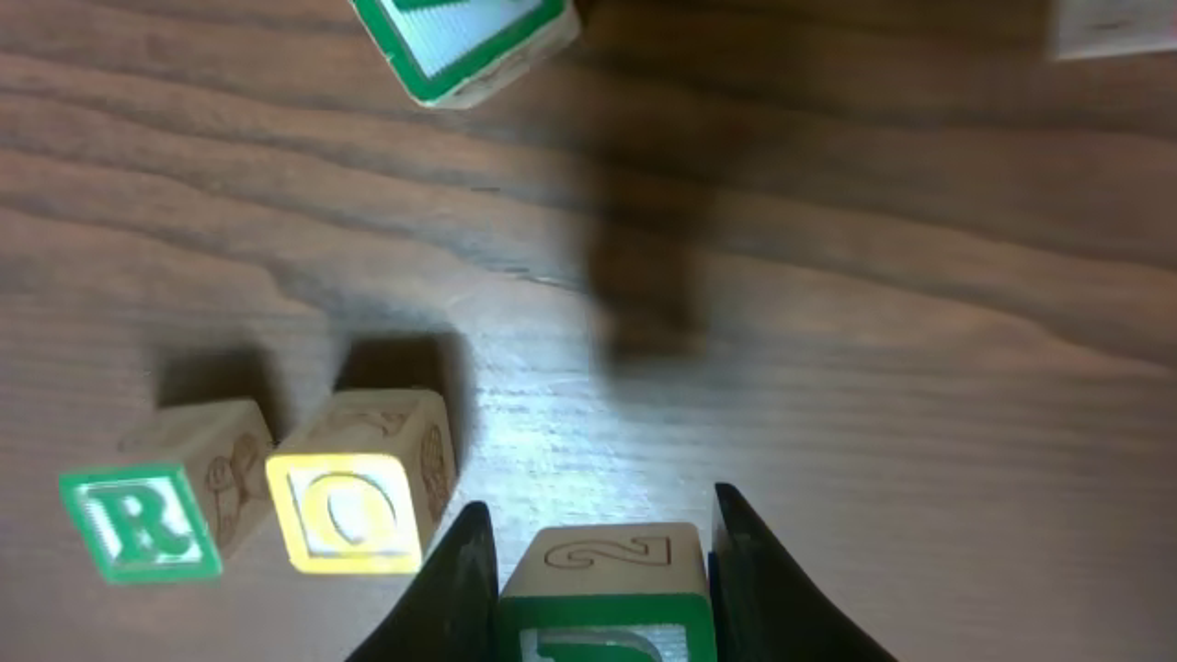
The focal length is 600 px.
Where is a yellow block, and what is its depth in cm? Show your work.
Position in the image: (341, 490)
Opposite edges: (278, 513), (412, 513)
Apparent span = 412 - 278 = 134 px
True span: about 2.9 cm
Distance = focal length * true span / apparent span = 600 * 2.9 / 134 = 13.0 cm
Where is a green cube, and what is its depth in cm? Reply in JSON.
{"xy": [460, 45], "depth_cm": 9.3}
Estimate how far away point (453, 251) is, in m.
0.14
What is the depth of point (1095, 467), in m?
0.14
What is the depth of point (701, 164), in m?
0.13
